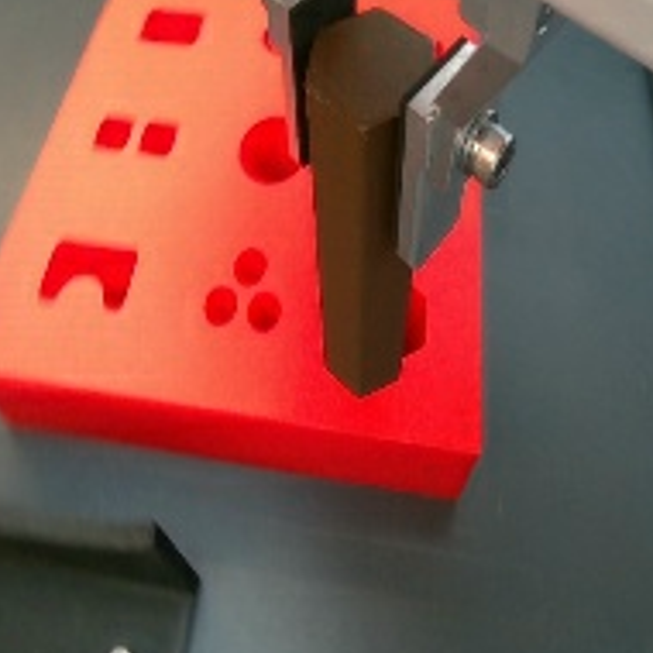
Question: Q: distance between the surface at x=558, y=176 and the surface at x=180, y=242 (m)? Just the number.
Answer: 0.238

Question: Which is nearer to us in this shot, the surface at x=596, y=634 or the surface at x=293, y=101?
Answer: surface at x=293, y=101

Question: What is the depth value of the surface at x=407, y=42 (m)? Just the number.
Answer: 0.128

